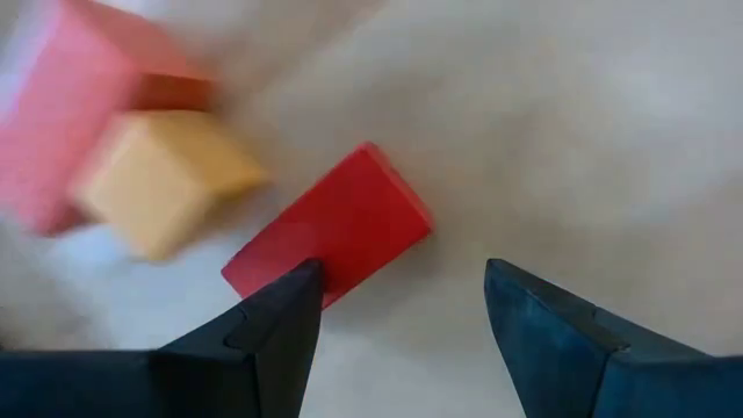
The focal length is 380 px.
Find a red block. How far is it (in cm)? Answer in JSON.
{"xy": [356, 220], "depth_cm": 9.8}
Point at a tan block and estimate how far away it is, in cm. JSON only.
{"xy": [171, 167], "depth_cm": 9.0}
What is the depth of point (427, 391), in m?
0.13
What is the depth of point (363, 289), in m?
0.12
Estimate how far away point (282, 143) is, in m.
0.12
